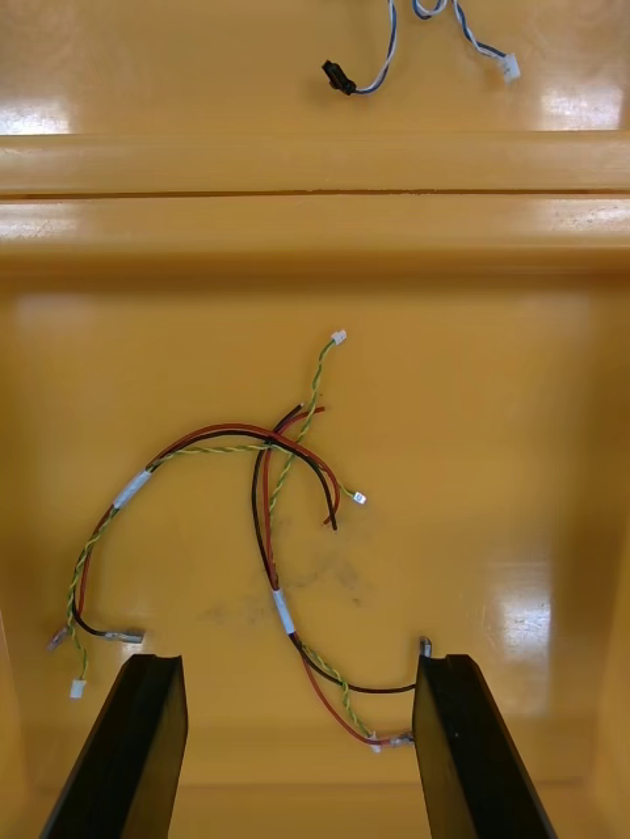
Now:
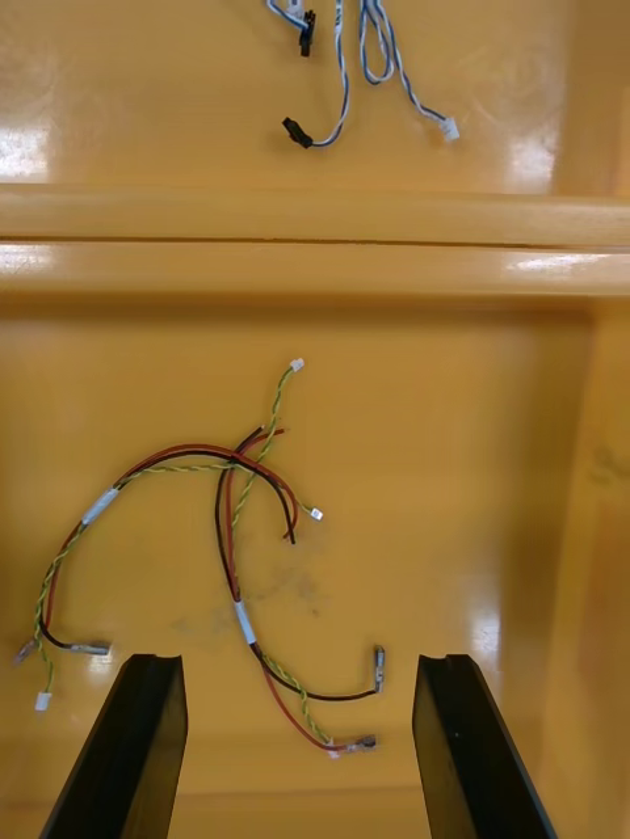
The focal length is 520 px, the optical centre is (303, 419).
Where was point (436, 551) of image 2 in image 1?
[488, 537]
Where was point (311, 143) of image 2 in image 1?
[354, 89]
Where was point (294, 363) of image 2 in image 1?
[336, 335]
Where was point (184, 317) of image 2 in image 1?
[217, 287]
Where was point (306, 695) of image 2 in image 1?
[347, 687]
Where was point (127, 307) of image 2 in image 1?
[157, 277]
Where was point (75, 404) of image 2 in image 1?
[104, 382]
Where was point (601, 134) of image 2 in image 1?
out of view
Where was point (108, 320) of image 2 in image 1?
[136, 292]
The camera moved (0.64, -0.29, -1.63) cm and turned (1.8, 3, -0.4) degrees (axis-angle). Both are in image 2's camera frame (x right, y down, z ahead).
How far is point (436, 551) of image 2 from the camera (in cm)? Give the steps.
Match in image 1: (488, 537)
Lens distortion: small
Corrected for the turn = (488, 537) rotated by (-1.8, -3, 0.4) degrees = (458, 553)
Shift in x = 458 − 436 = 22 px
Pixels from centre = 458 − 303 = 155 px
Depth = (focal length × move right − pixels from centre × move ahead) ÷ shift = (520 × 0.64 − 155 × (-1.63)) ÷ 22 = (332.8 − (-252.65)) ÷ 22 = 585.45 ÷ 22 = 26.6 cm
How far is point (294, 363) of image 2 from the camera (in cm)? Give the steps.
Match in image 1: (336, 335)
Lens distortion: small
Corrected for the turn = (336, 335) rotated by (-1.8, -3, 0.4) degrees = (309, 352)
Shift in x = 309 − 294 = 15 px
Pixels from centre = 309 − 303 = 6 px
Depth = (focal length × move right − pixels from centre × move ahead) ÷ shift = (520 × 0.64 − 6 × (-1.63)) ÷ 15 = (332.8 − (-9.78)) ÷ 15 = 342.58 ÷ 15 = 22.8 cm
